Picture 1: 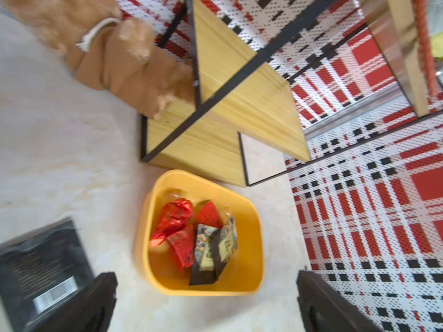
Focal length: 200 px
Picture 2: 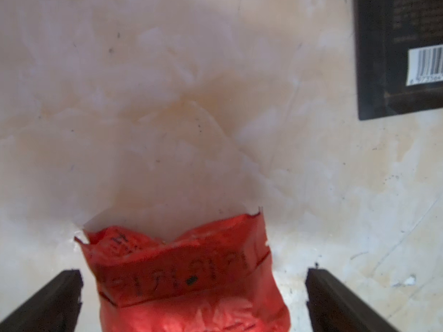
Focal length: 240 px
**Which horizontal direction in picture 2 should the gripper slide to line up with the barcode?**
Right

